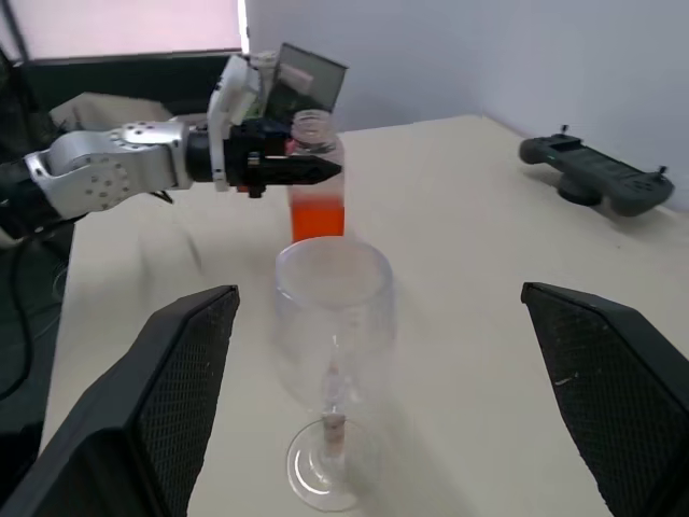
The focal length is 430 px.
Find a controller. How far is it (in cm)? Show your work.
Position in the image: (592, 175)
Endpoints: (521, 144), (661, 202)
Apparent span = √((661 − 521)² + (202 − 144)²) = 152 px
Real span ≈ 21.1 cm
Distance from the camera = focal length × real span ÷ apparent span = 430 × 21.1 ÷ 152 = 59.7 cm
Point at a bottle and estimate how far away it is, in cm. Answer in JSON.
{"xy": [317, 205], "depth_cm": 43.5}
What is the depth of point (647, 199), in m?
0.52
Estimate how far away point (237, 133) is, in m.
0.39
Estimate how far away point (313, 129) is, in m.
0.41
